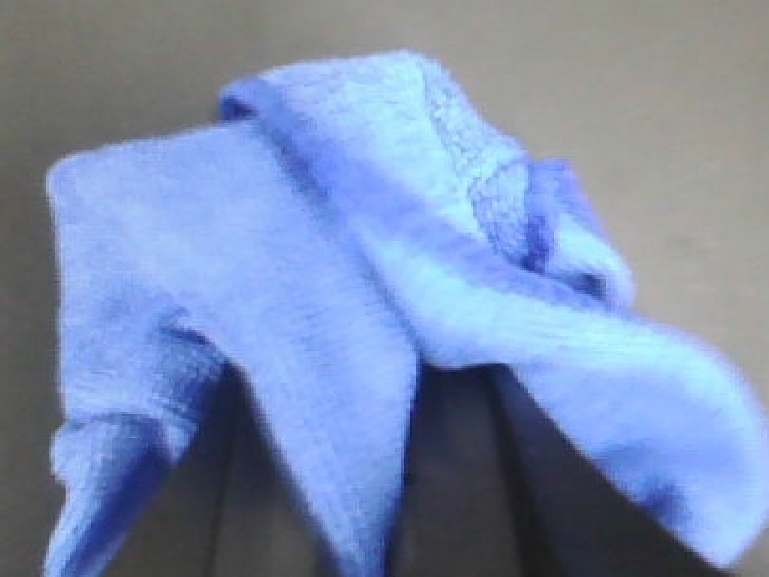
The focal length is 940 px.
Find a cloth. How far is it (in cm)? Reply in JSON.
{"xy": [327, 287], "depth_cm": 10.8}
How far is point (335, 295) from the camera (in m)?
0.11
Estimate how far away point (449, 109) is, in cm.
13.5
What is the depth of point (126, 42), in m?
0.16
